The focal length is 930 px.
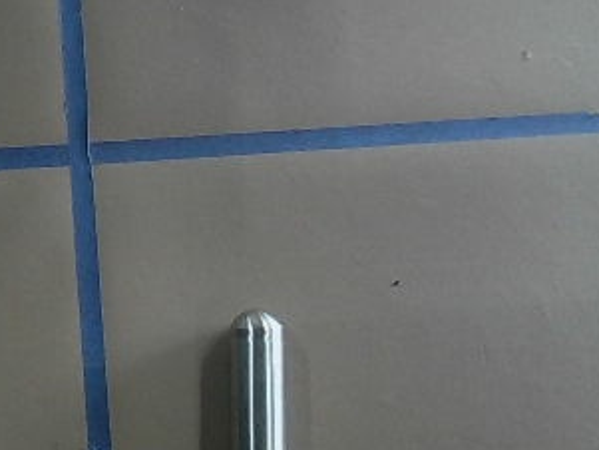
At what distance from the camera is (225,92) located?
41.4cm

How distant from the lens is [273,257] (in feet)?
1.340

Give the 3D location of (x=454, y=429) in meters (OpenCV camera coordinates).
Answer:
(0.067, 0.090, 0.414)

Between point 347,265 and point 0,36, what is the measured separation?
0.182 m

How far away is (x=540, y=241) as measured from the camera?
43.3 centimetres

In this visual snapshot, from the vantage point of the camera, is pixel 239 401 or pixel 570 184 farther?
pixel 570 184

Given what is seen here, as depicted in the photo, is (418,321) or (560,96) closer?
(418,321)

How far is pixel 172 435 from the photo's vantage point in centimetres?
38.9

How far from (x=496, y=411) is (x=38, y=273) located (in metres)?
0.209

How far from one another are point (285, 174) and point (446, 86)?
84 millimetres

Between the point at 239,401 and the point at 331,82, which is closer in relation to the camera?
the point at 239,401

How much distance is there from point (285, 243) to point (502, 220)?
9.8cm

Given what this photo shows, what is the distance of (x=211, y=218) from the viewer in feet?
1.330

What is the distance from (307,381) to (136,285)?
0.280ft

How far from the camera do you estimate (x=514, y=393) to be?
1.382 ft

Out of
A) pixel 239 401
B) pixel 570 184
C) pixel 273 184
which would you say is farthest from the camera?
pixel 570 184

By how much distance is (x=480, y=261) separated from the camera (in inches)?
16.79

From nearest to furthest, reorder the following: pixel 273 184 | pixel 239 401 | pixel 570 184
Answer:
pixel 239 401 < pixel 273 184 < pixel 570 184

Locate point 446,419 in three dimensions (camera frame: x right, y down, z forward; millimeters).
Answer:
(64, 85, 414)

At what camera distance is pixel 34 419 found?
0.378 meters

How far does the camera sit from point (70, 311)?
38.8 cm

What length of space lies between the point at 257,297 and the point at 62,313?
0.279 ft

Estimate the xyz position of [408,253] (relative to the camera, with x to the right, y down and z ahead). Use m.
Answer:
(0.048, 0.013, 0.421)
